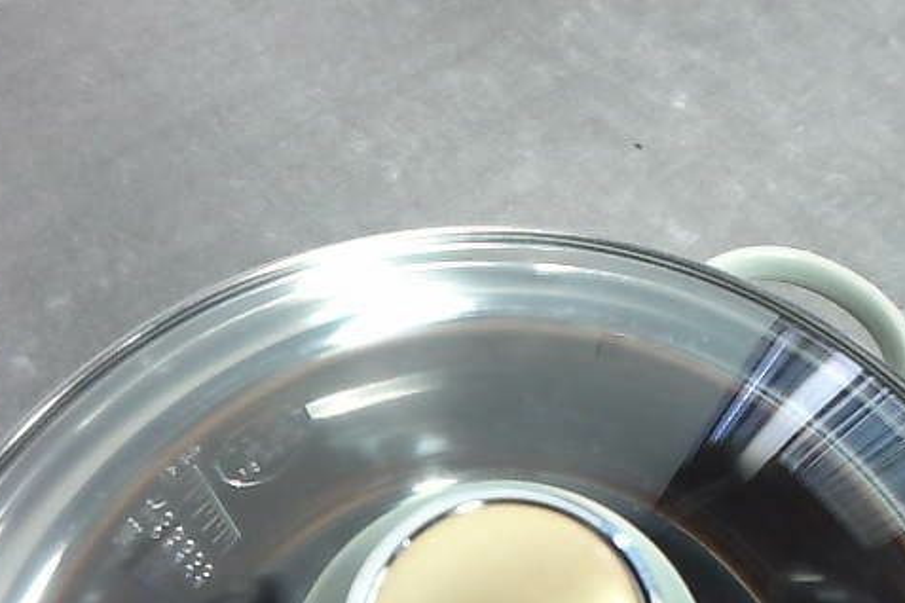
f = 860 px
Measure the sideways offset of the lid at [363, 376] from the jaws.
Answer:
4.4 cm to the left
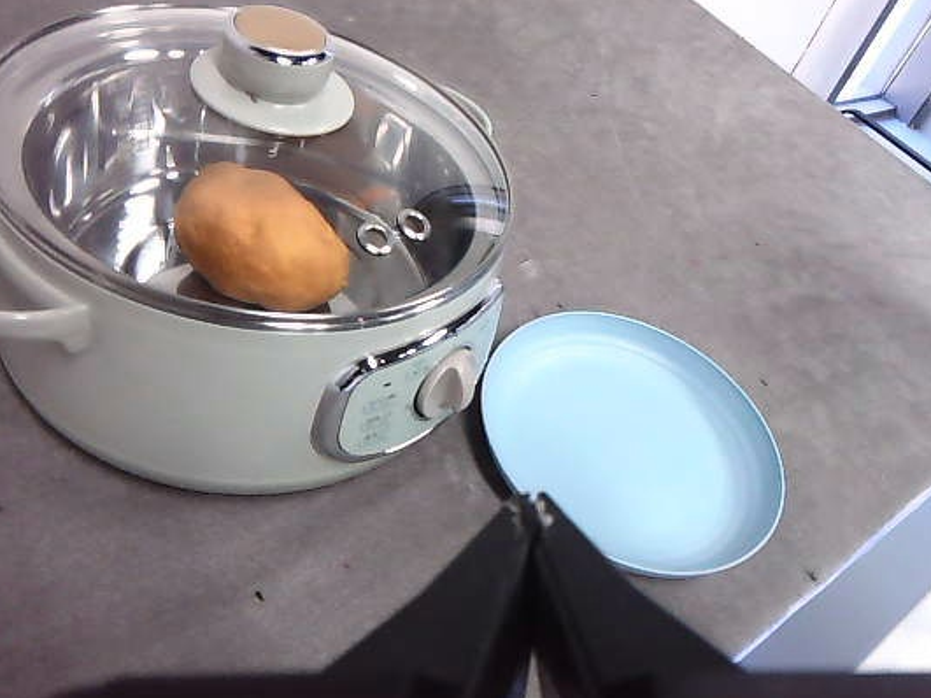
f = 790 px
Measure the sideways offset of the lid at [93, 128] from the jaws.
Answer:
21.2 cm to the left
